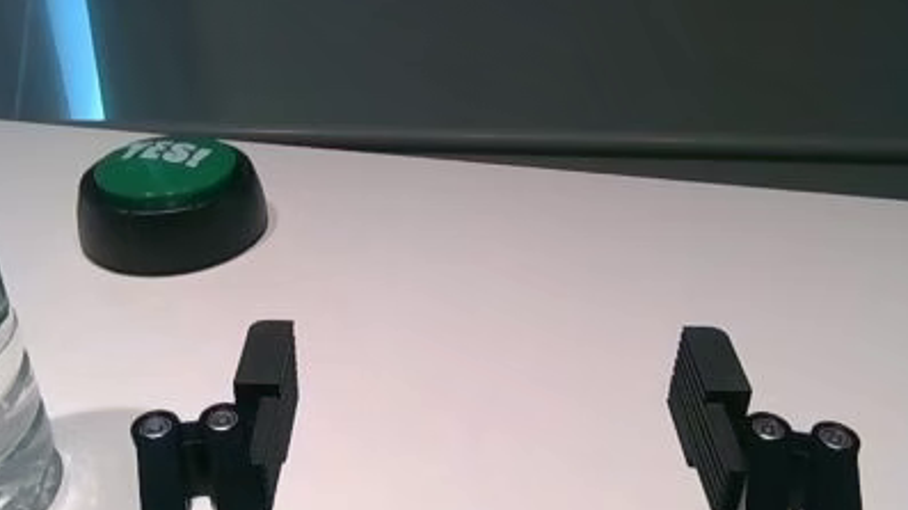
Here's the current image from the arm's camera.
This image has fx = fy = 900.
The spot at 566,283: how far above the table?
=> About 0.0in.
